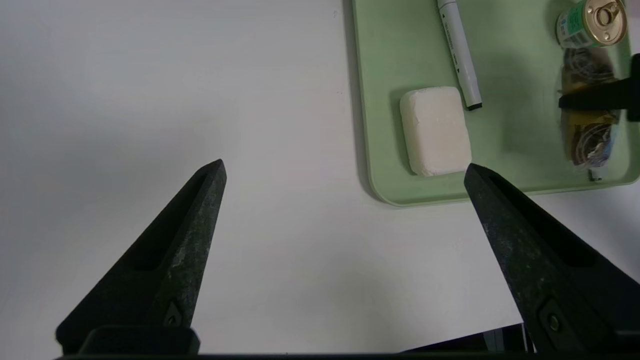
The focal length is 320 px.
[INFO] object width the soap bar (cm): 6.1
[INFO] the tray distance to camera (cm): 37.9
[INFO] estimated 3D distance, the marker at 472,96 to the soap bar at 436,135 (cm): 7.4
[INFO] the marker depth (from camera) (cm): 34.0
